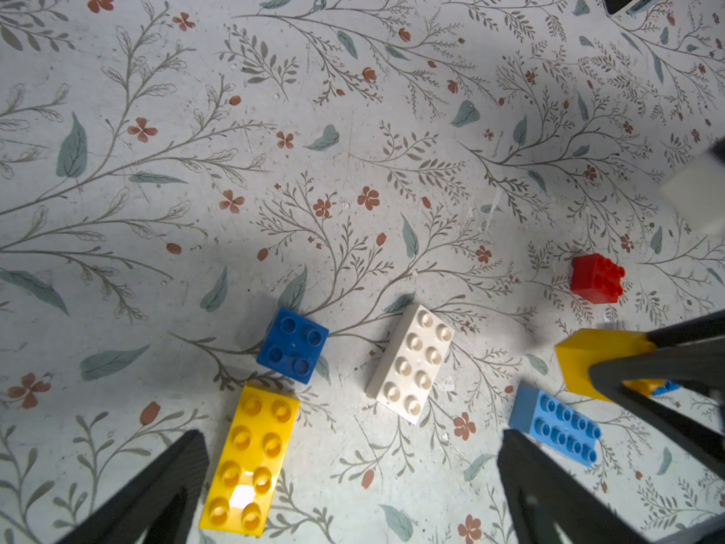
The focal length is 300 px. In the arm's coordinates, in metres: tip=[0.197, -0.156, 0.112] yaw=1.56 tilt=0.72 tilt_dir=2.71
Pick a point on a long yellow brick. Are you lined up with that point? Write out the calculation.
Long yellow brick: pixel (250, 460)
Where the gripper would land if it went straight down: (295, 389)
Gap right in the image ≈ -0.026 m
Gap up in the image ≈ -0.030 m
Image right, in the arm's axes = (cos(yaw), sin(yaw)) = (cos(1.56), sin(1.56)) = (0.011, 1.000)
Image up, in the arm's axes = (-sin(yaw), cos(yaw)) = (-1.000, 0.011)
Move = gap right × image right + gap up × image up = -0.026 × (0.011, 1.000) + (-0.030) × (-1.000, 0.011) = (0.030, -0.026) m
New position = tip + move = (0.197, -0.156) + (0.030, -0.026) = (0.227, -0.182) m
Length of the move = √(0.030² + (-0.026)²) = 0.040 m
Lined up (within 0.02 m)? 0.040 ≥ 0.02, so no
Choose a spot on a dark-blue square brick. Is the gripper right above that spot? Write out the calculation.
Dark-blue square brick: pixel (291, 344)
Where the gripper would land if it went straight down: (295, 389)
Gap right in the image ≈ -0.006 m
Gap up in the image ≈ 0.026 m
Image right, in the arm's axes = (cos(yaw), sin(yaw)) = (cos(1.56), sin(1.56)) = (0.011, 1.000)
Image up, in the arm's axes = (-sin(yaw), cos(yaw)) = (-1.000, 0.011)
Move = gap right × image right + gap up × image up = -0.006 × (0.011, 1.000) + 0.026 × (-1.000, 0.011) = (-0.026, -0.006) m
New position = tip + move = (0.197, -0.156) + (-0.026, -0.006) = (0.171, -0.162) m
Length of the move = √((-0.026)² + (-0.006)²) = 0.027 m
Lined up (within 0.02 m)? 0.027 ≥ 0.02, so no
